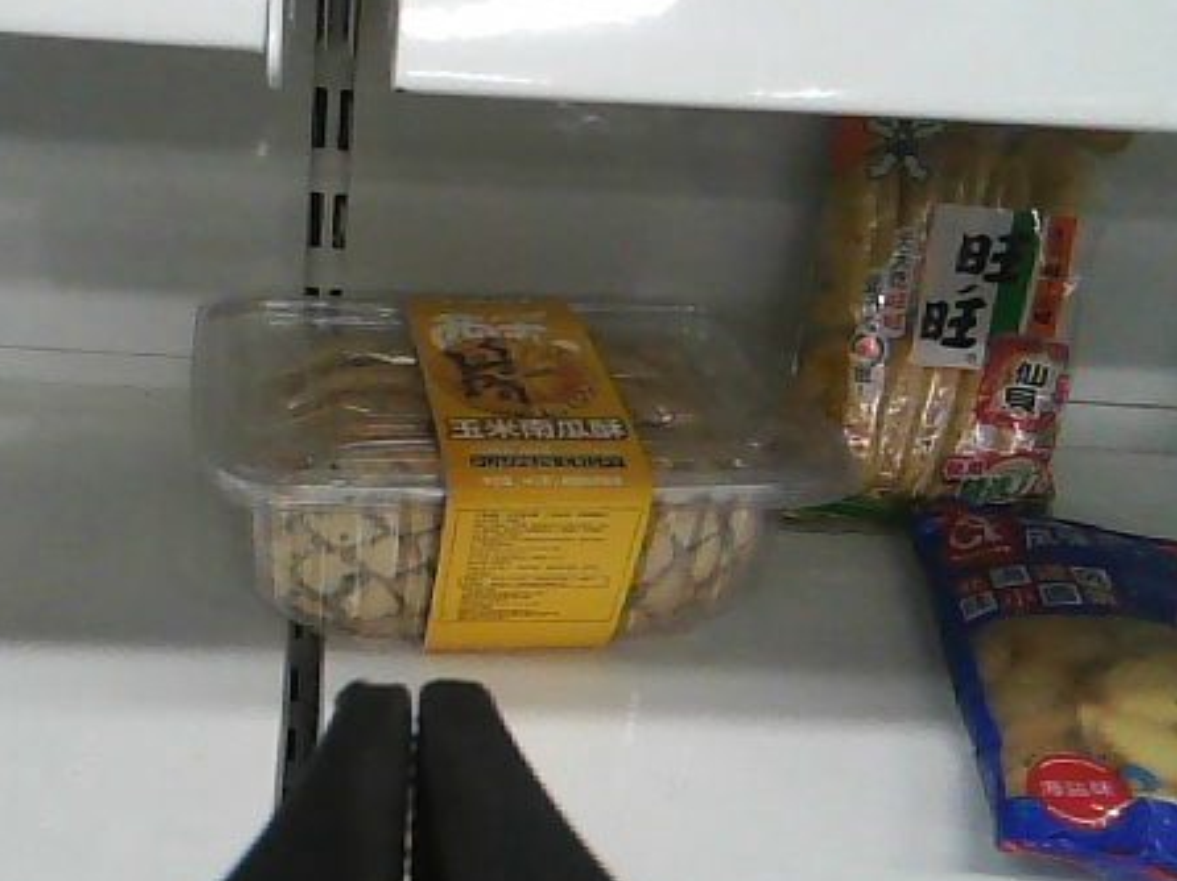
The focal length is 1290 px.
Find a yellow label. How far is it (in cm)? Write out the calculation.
Location: (544, 465)
Edges: (447, 476), (647, 463)
Size in pixels = √((647 − 447)² + (476 − 463)²) = 200 px
Real size ≈ 7.1 cm
Distance from the camera = focal length × real size / size in pixels = 1290 × 7.1 / 200 = 45.8 cm
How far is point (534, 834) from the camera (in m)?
0.088
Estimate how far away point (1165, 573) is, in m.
0.525
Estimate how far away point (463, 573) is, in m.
0.463
